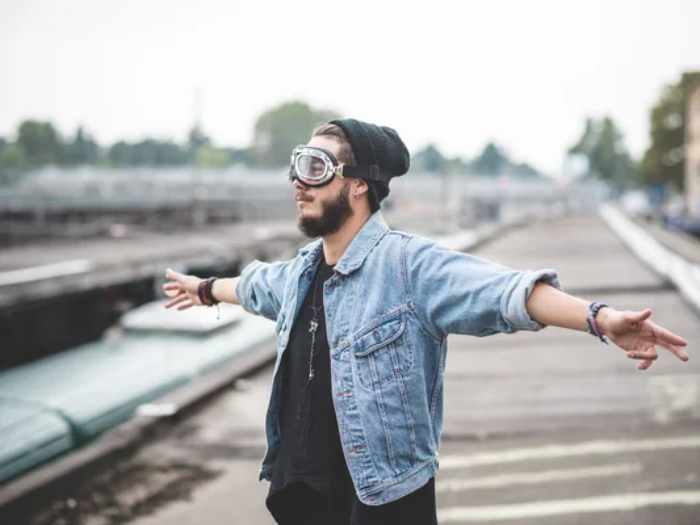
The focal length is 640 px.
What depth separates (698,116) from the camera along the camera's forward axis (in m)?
58.4

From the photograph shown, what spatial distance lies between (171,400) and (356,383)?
16.1 ft

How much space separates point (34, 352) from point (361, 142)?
62.9 feet

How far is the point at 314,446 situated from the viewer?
2.35 m

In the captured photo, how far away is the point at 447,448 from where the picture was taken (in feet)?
17.2

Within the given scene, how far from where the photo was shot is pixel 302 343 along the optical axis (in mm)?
2458

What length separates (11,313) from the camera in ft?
57.7

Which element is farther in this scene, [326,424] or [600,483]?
[600,483]

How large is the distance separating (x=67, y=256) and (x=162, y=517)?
23.5 meters

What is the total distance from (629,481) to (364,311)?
3.16m

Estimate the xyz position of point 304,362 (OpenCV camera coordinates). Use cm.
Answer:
(-18, 38, 244)

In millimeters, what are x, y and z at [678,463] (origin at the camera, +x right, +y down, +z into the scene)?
(2408, 1478, 4631)

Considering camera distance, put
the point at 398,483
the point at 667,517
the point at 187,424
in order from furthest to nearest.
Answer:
the point at 187,424 > the point at 667,517 > the point at 398,483

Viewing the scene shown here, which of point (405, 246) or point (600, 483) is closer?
point (405, 246)

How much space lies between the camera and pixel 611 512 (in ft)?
13.2

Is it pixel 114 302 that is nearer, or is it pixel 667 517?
pixel 667 517

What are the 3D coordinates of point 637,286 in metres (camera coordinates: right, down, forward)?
(5.62, 0.47, 12.34)

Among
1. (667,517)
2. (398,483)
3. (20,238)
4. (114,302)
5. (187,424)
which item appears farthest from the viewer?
(20,238)

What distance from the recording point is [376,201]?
2493 mm

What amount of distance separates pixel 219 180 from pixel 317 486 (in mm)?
75566

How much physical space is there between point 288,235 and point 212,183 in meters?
37.6

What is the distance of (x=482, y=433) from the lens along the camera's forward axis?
5502mm

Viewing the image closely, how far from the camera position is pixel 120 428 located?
5.90 m
